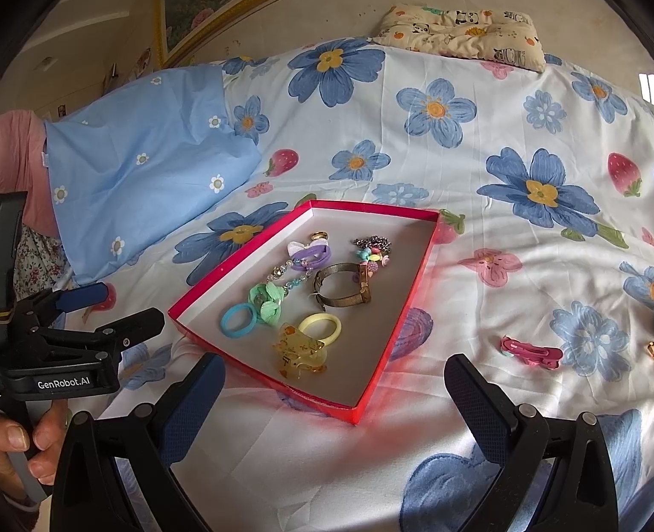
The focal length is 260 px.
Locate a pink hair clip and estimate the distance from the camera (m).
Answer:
(532, 353), 0.156 m

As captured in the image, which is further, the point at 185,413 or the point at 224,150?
the point at 224,150

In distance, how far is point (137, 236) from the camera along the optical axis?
50.0cm

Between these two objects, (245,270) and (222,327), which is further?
(245,270)

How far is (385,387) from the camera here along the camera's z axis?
0.172m

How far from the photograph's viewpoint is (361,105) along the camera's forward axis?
1.795 ft

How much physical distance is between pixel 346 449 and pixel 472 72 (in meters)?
0.689

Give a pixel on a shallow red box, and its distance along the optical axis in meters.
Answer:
(370, 326), 0.219 meters

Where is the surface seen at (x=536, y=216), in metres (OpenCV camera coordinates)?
(0.369, -0.094, 0.352)

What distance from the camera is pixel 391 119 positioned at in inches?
20.88

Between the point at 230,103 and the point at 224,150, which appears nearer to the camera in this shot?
the point at 224,150

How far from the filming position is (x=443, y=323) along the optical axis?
208 mm

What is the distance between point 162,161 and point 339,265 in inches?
27.38

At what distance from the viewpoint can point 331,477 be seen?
0.111m

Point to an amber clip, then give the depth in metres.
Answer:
[304, 348], 0.184 metres

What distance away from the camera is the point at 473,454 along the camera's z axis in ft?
0.349

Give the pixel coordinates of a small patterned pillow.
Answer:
(460,32)

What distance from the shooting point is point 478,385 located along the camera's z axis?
0.244 ft

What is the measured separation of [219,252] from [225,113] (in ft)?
2.127

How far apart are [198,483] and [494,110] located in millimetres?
738

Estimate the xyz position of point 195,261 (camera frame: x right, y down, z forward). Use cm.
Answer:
(-23.0, -1.0, 42.2)
